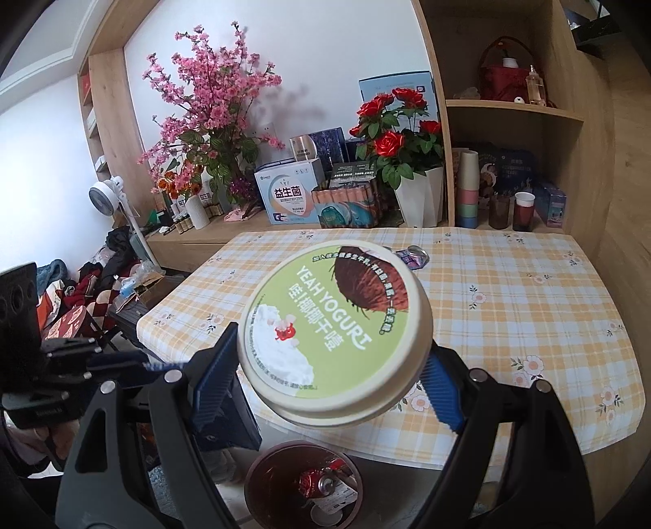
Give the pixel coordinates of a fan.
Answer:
(105, 200)

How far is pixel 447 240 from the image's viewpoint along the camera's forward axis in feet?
1.974

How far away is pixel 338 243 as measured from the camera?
0.398ft

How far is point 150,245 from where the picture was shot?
1.567 meters

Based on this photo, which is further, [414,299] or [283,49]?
[283,49]

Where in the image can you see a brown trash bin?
[303,484]

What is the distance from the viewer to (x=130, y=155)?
1.504 metres

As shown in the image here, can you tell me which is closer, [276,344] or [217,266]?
[276,344]

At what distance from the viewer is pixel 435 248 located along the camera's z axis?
22.97 inches

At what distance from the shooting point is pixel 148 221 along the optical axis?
1.605m

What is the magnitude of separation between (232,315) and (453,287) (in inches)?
18.98

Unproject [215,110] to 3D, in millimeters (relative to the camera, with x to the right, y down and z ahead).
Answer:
(-370, -502, 671)

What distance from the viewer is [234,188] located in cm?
120.5

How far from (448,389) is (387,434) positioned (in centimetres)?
26.3

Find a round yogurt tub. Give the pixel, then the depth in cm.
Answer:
[337, 329], 9.1 cm

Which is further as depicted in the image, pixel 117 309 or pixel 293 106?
pixel 117 309

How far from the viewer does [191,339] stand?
49.4 centimetres

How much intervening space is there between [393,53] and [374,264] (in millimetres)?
1015

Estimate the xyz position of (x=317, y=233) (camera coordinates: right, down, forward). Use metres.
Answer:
(-0.026, -0.088, 0.800)

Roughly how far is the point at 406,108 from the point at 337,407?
70.3 centimetres
